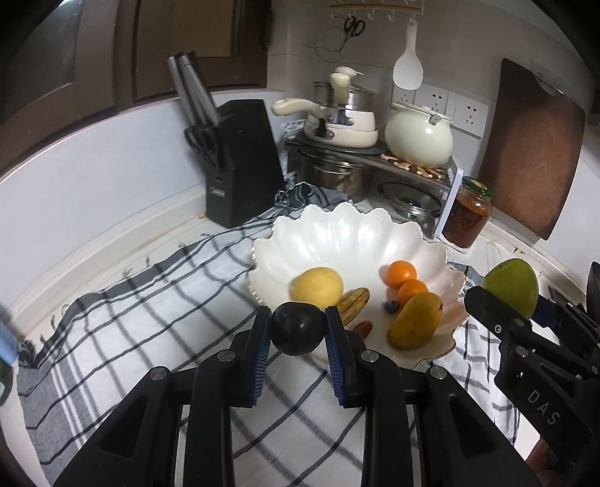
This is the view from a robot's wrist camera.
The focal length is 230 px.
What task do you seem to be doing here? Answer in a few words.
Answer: Moving fruit to or from a bowl
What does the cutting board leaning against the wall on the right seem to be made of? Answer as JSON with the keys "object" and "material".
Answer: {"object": "cutting board", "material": "wood"}
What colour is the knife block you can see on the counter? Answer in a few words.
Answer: Black
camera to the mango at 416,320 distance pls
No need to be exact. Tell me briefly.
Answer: Roughly 22cm from the viewpoint.
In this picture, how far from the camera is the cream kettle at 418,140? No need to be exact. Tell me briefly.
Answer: Around 37cm.
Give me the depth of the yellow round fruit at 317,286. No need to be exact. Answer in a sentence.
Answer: It's roughly 26cm from the lens.
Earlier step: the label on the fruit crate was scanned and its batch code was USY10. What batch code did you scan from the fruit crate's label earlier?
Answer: The batch code scanned from the crate's label was USY10.
